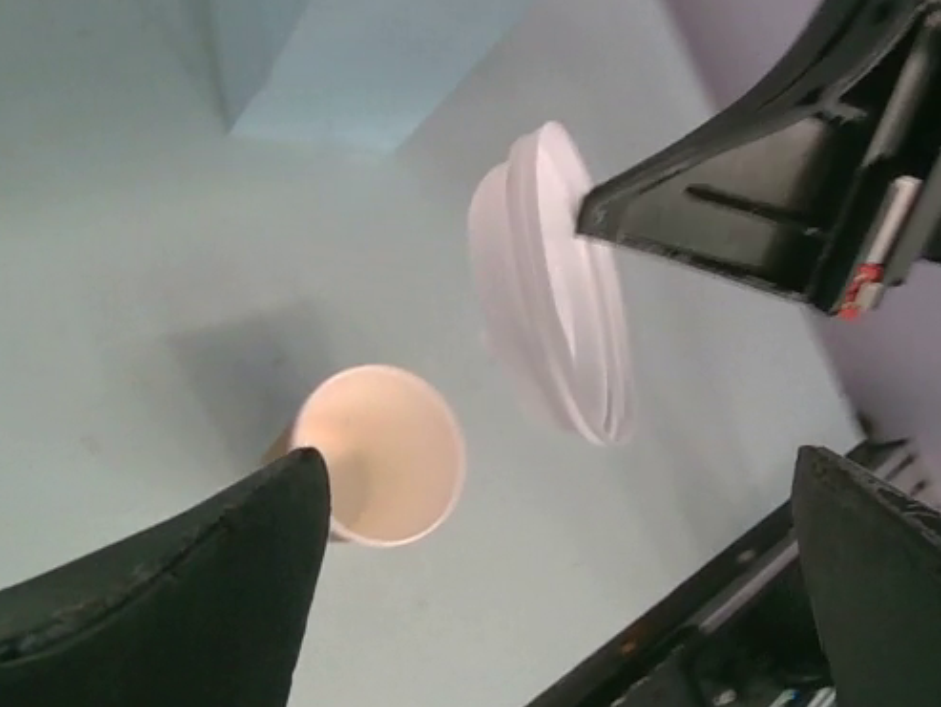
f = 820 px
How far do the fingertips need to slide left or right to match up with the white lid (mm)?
That's 4 mm to the left.
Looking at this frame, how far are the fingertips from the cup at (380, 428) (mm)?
I'd put it at 317 mm.
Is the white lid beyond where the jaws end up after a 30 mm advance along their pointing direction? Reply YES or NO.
YES.
